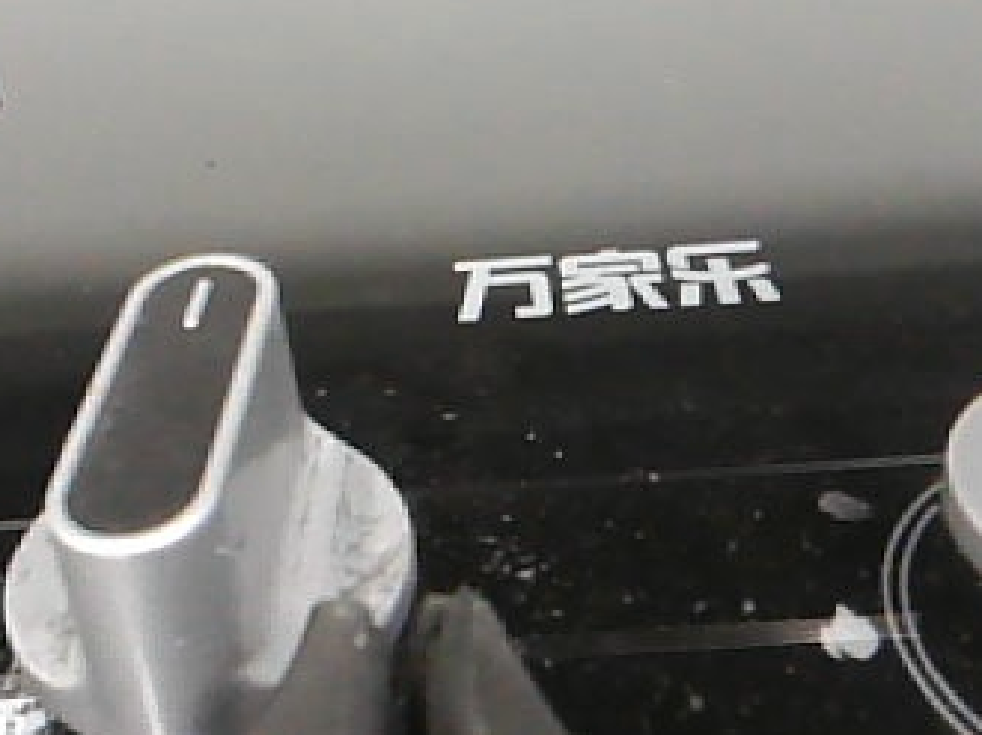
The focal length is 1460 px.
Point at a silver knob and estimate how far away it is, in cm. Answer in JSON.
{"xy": [194, 498], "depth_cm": 13.5}
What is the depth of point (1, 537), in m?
0.190
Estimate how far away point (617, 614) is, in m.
0.170
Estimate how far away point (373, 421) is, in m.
0.203
